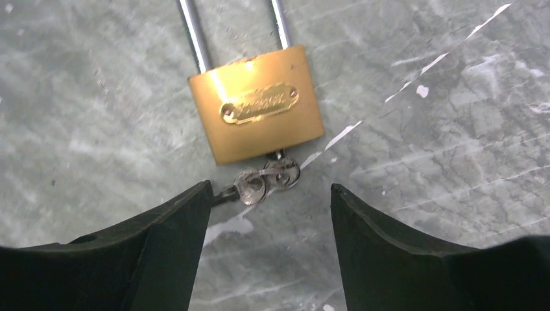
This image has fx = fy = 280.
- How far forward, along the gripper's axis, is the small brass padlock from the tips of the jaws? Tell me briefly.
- 0.024 m forward.
